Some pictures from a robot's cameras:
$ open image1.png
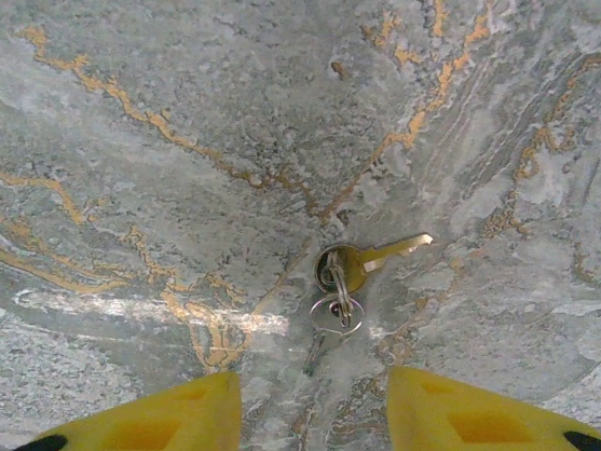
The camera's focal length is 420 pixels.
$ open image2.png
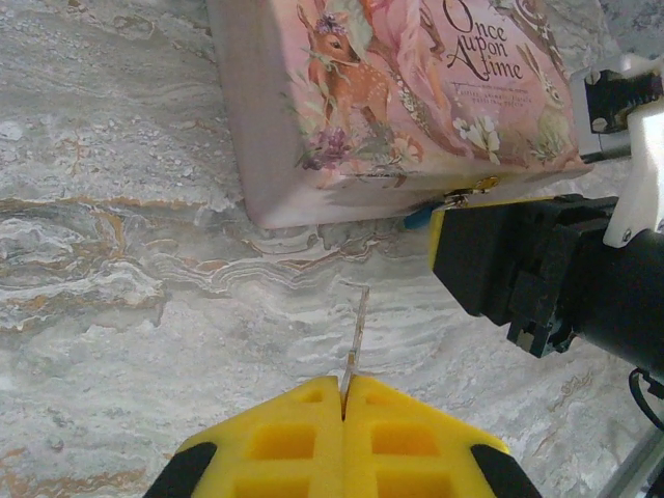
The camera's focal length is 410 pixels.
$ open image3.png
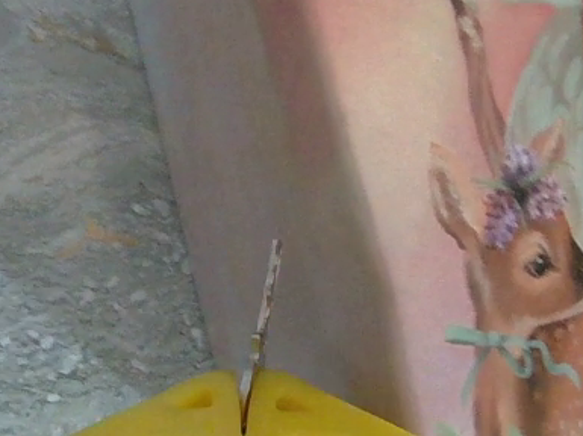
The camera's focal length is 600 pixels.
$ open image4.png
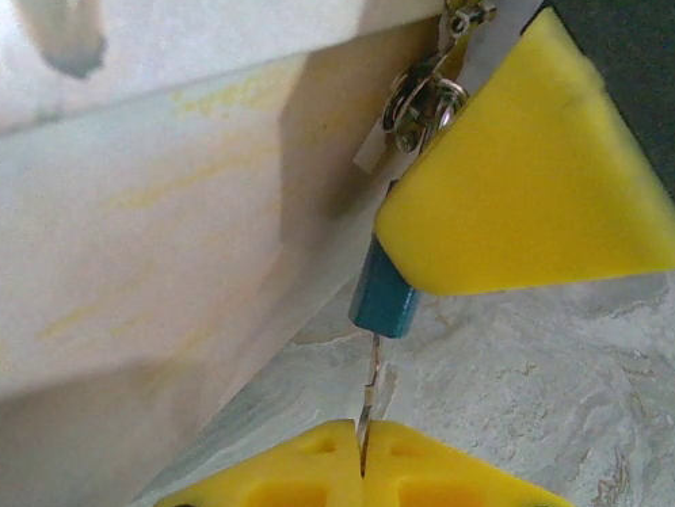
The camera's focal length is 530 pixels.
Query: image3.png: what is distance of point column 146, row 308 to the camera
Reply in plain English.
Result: Somewhere near 15.3 centimetres.
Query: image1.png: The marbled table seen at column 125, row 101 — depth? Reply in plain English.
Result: 9.2 centimetres.
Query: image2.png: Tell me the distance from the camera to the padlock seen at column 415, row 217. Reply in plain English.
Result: Somewhere near 28.5 centimetres.
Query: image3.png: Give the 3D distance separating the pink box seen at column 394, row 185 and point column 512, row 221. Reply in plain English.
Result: I get 2.1 centimetres.
